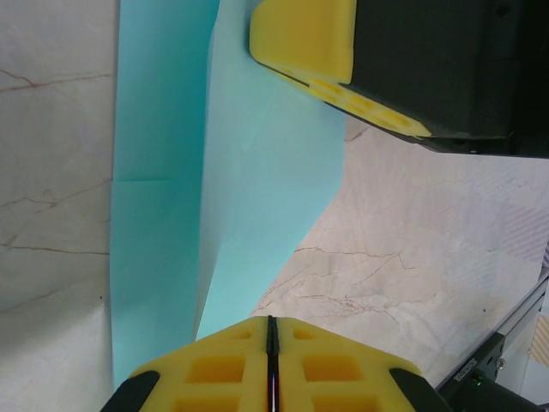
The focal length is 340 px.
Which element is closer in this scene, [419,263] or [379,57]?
[379,57]

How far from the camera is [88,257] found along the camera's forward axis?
0.096 meters

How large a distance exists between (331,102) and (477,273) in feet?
0.909

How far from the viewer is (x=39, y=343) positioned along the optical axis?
0.093 meters

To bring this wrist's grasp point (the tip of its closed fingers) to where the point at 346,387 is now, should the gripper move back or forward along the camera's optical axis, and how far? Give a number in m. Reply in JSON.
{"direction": "back", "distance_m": 0.034}

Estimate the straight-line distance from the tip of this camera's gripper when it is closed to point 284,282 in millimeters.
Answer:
57

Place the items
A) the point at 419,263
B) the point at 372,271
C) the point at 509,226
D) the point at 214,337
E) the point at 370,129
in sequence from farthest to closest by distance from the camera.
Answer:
1. the point at 509,226
2. the point at 419,263
3. the point at 372,271
4. the point at 370,129
5. the point at 214,337

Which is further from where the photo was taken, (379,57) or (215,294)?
(215,294)

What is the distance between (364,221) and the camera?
7.01 inches

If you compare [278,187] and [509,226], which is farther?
[509,226]

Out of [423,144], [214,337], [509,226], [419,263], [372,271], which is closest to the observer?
[214,337]

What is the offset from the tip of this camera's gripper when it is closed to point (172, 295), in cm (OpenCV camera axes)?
(-3.4, -0.5, 2.3)

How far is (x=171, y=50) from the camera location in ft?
0.319

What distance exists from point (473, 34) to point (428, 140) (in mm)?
37

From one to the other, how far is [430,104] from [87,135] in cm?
9.0

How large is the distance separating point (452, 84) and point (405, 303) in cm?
18.3

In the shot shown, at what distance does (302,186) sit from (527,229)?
38.6 cm

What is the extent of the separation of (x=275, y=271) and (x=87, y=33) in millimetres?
105

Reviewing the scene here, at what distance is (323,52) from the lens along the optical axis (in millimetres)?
88

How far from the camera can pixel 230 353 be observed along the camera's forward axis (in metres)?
0.071

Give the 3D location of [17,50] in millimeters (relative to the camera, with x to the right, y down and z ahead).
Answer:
(-58, -36, 76)

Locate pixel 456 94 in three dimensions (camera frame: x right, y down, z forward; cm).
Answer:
(4.7, -2.8, 8.5)

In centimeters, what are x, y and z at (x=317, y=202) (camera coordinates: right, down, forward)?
(2.2, -0.2, 15.1)

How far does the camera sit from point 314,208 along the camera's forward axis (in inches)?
5.94

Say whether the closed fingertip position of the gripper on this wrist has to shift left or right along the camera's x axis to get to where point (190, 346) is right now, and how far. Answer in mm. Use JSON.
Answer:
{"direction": "left", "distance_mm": 18}

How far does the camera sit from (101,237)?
0.317 ft

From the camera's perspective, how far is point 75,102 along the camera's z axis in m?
0.085
